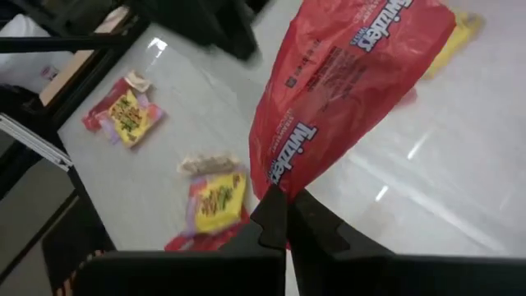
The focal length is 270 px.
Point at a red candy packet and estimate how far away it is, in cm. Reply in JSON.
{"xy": [345, 91], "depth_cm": 9.0}
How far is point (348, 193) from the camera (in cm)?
25.8
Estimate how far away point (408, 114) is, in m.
0.264
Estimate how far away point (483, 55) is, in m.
0.258
